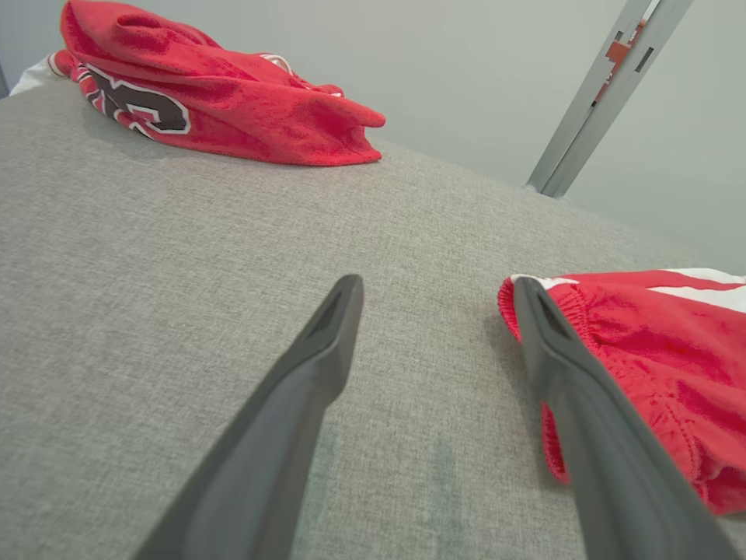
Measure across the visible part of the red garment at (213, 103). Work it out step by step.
Actual span ~ 6.6 cm
Edges: (196, 149), (234, 52)
Span in pixels = sqrt((234 - 196)**2 + (149 - 52)**2) = 104 px
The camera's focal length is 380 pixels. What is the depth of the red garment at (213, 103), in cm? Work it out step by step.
Depth = focal length * actual span / span in pixels = 380 * 6.6 / 104 = 24.1 cm
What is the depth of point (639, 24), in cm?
51.7
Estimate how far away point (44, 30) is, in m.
0.59
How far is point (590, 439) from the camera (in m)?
0.07
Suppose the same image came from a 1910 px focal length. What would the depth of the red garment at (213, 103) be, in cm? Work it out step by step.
Depth = focal length * actual span / span in pixels = 1910 * 6.6 / 104 = 121.2 cm
